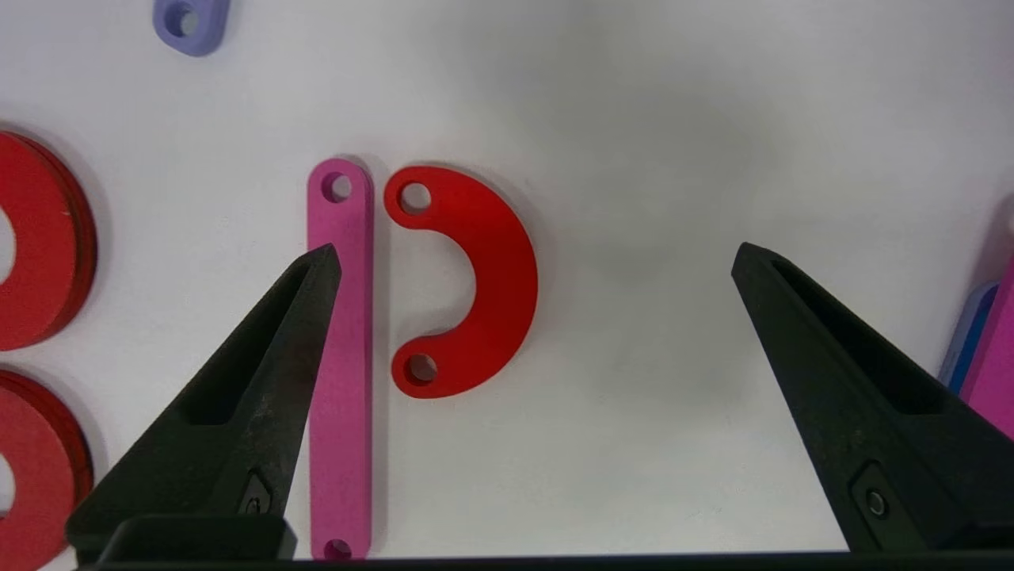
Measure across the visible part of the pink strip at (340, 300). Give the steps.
Real size ≈ 11.6 cm
Opposite edges: (340, 159), (340, 539)
Apparent size = 539 − 159 = 380 px
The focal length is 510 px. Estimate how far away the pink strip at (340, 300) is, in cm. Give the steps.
Depth = focal length × real size / apparent size = 510 × 11.6 / 380 = 15.6 cm
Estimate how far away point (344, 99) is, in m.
0.155
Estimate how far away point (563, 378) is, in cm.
15.5
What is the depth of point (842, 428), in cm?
8.2
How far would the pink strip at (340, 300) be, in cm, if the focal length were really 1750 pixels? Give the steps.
Depth = focal length × real size / apparent size = 1750 × 11.6 / 380 = 53.4 cm
